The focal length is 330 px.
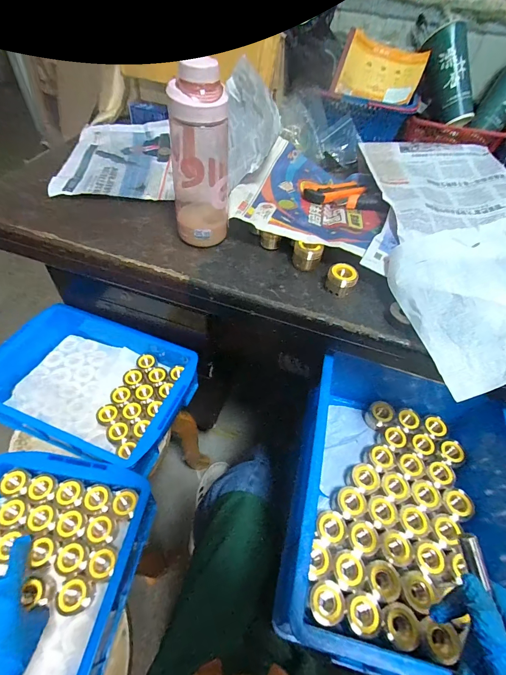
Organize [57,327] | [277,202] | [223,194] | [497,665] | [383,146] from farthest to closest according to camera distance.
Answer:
[57,327] → [383,146] → [277,202] → [223,194] → [497,665]

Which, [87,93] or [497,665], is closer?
[497,665]

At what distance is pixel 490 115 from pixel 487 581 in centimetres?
82.2

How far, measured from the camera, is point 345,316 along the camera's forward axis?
450mm

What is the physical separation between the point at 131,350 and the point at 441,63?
2.832 ft

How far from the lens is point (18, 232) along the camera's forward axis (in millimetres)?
492

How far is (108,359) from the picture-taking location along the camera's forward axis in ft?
2.34

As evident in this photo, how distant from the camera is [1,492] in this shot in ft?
1.57

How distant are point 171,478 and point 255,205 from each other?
2.839 ft

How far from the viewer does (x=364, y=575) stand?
1.296ft

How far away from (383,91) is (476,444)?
682mm

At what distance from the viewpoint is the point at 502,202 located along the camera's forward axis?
0.53 m

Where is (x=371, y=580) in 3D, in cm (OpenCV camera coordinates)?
(14.0, 28.8, 39.2)

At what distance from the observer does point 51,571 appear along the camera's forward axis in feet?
1.42

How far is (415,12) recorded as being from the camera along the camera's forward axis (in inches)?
26.74

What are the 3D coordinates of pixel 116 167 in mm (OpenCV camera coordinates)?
(-258, -321, 626)

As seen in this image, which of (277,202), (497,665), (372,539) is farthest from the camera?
(277,202)

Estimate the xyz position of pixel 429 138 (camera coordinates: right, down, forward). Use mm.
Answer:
(382, -430, 715)

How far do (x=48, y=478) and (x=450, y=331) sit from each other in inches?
23.37

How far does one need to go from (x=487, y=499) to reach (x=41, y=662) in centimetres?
60.3

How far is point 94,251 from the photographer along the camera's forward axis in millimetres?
479

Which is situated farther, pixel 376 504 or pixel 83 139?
pixel 83 139

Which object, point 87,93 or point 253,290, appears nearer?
point 253,290
